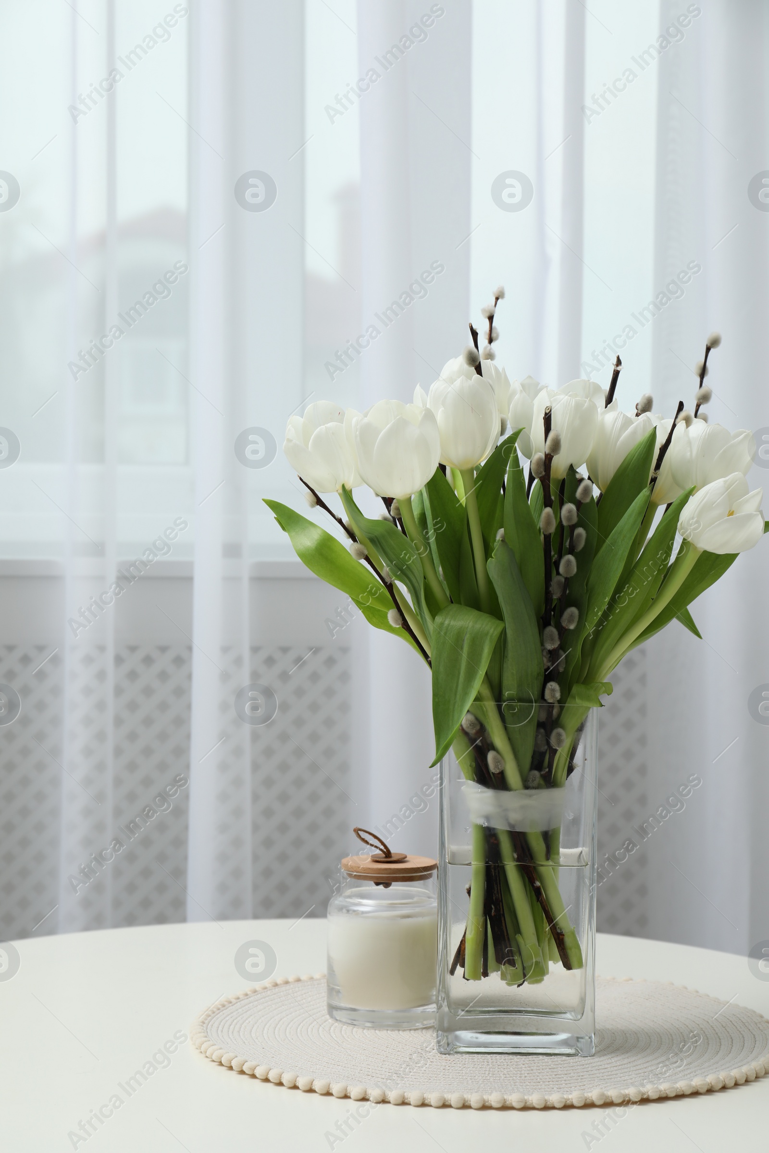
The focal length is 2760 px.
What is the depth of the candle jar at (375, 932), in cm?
181.2
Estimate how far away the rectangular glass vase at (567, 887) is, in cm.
175.0
